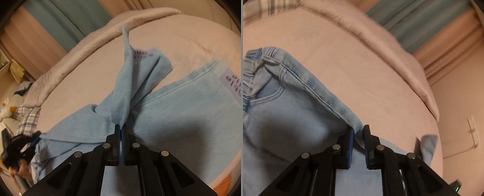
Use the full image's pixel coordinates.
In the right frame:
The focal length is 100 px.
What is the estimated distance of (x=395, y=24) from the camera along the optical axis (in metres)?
0.946

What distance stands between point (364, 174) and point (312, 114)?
0.455 feet

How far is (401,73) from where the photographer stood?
22.55 inches

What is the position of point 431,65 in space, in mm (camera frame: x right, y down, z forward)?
(1014, -501, 1215)

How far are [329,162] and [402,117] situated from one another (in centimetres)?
33.6

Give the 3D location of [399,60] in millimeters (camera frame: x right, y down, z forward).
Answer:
(214, -224, 551)

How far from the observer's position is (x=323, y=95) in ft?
0.385

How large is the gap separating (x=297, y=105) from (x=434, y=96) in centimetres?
166.0

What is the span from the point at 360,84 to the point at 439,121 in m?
1.266

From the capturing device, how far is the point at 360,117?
0.756 feet

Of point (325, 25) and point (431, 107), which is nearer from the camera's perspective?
point (325, 25)

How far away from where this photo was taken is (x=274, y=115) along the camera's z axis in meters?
0.101

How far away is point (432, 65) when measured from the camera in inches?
47.28

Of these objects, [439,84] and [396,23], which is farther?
[439,84]

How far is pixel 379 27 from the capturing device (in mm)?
870

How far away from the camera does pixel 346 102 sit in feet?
0.754
